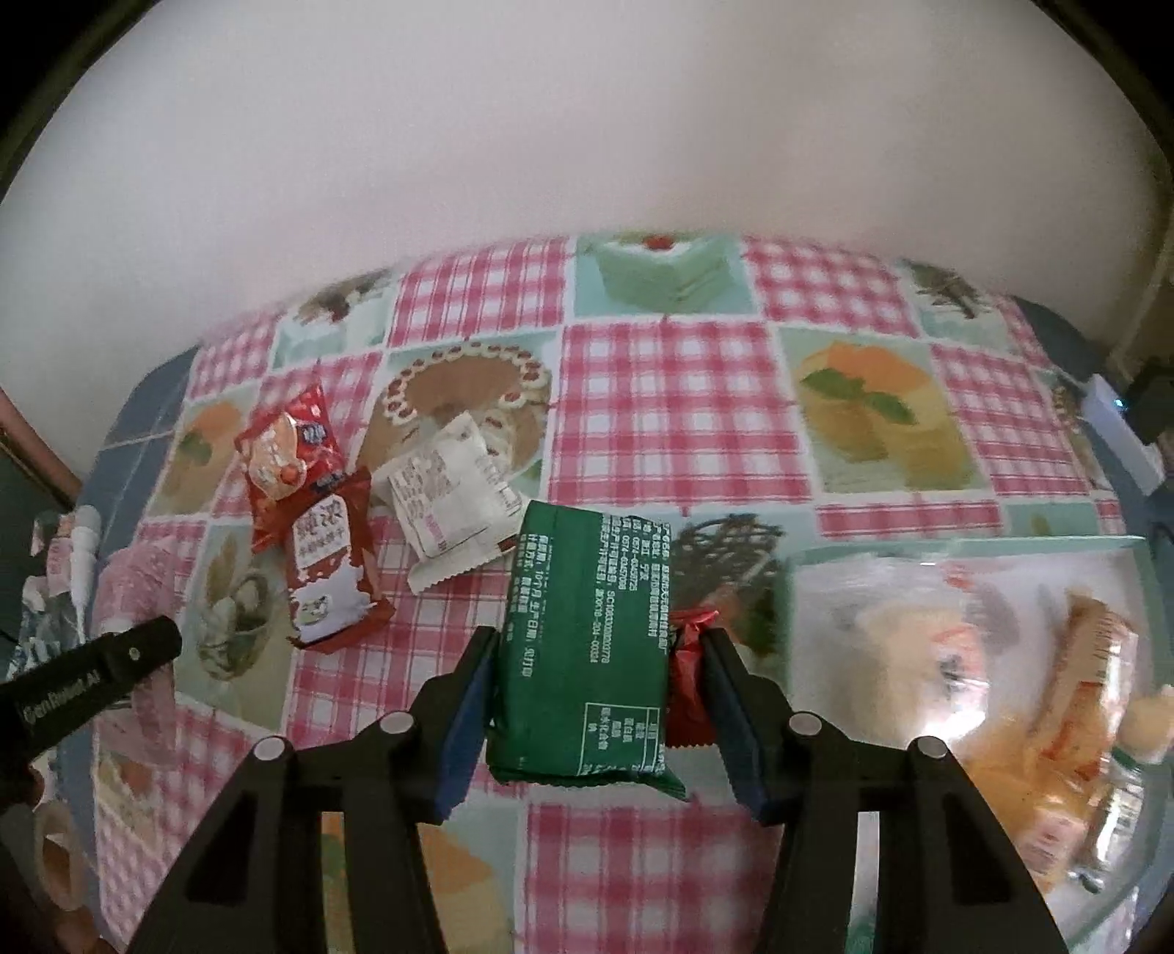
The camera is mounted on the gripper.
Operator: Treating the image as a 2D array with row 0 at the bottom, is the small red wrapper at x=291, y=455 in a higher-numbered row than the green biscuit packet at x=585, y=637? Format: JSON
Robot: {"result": "yes"}
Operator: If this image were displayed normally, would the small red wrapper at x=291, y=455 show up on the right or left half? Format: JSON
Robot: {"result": "left"}
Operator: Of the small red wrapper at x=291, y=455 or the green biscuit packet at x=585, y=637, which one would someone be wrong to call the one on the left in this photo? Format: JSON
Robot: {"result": "the green biscuit packet"}
